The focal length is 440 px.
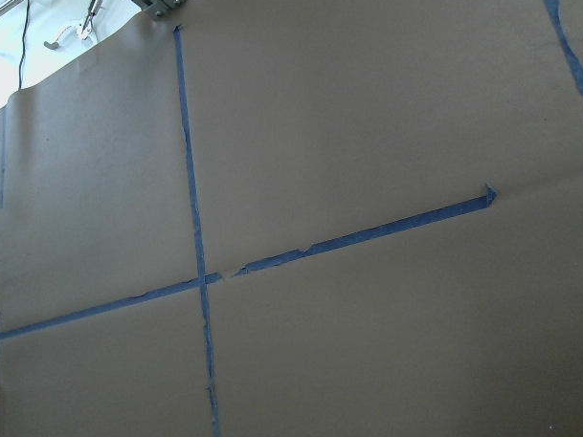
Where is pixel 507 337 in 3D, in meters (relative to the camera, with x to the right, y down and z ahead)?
(0.165, 0.091, 0.337)

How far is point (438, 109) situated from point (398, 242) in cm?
12.5

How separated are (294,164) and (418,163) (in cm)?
12.9

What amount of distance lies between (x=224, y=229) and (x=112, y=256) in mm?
179

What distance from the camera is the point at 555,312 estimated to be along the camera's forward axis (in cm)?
32.4

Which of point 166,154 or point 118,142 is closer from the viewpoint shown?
point 166,154

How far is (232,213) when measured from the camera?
0.49 metres

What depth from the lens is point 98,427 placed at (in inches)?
20.79

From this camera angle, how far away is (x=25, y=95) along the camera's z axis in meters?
0.75

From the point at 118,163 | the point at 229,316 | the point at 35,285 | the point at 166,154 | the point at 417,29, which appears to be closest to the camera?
the point at 417,29

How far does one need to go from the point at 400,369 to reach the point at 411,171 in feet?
0.56

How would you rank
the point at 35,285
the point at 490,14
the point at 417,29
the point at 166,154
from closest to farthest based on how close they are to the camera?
the point at 490,14 < the point at 417,29 < the point at 166,154 < the point at 35,285

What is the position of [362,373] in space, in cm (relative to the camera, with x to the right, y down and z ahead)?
(6.2, 13.5, 38.6)

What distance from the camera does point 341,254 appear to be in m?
0.42

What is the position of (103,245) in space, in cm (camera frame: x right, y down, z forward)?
(-24.6, 3.5, 58.3)

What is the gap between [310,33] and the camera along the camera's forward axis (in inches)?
18.93

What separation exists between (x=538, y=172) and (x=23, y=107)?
2.543 feet

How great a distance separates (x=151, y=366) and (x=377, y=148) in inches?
13.65

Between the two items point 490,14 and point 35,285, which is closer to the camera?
point 490,14

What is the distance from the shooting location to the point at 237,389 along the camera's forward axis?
44.4 cm

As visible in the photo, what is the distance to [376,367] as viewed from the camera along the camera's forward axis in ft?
1.25

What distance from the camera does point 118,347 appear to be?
21.09 inches

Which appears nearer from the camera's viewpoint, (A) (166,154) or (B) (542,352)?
(B) (542,352)
